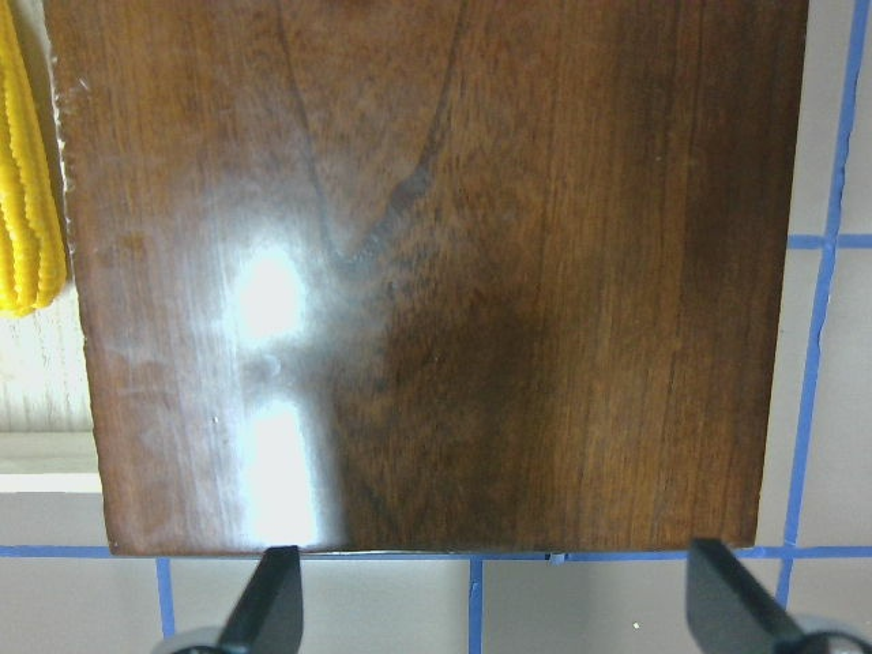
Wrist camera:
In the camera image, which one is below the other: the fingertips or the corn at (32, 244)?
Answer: The fingertips.
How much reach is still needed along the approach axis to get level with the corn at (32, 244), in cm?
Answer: About 12.9 cm.
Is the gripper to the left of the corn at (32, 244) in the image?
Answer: No.
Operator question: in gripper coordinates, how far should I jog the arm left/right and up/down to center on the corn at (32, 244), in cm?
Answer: 19.5 cm to the left, 8.1 cm up.
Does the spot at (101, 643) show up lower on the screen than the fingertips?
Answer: Yes.
